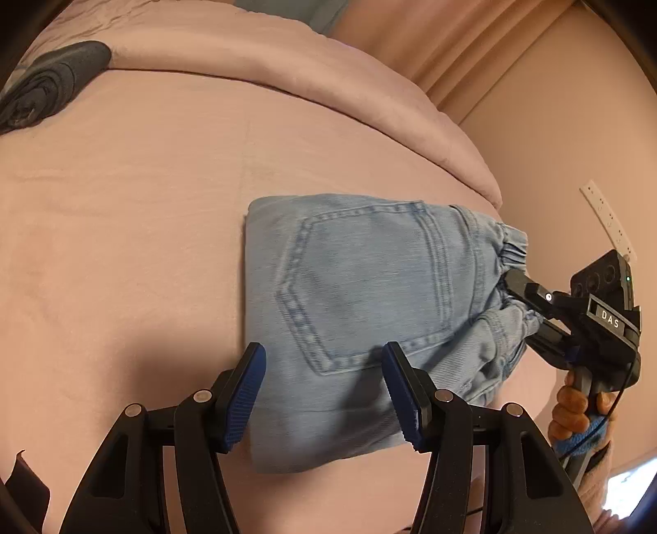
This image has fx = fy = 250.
Question: Which of these two is further from the camera: point 306,441, point 115,249?
(A) point 115,249
(B) point 306,441
Answer: A

Question: how far past point 189,261 is point 392,137, depth-wise
(A) 209 mm
(B) 329 mm
Answer: B

Question: Which is the far one, point 474,126 or point 302,482?
(A) point 474,126
(B) point 302,482
Answer: A

Question: Looking at this photo, what's the depth of point 379,491?
(A) 80 mm
(B) 418 mm
(C) 139 mm
(D) 241 mm
Answer: C

Question: dist point 306,441 to point 474,126?
(A) 1643 mm
(B) 3317 mm
Answer: A

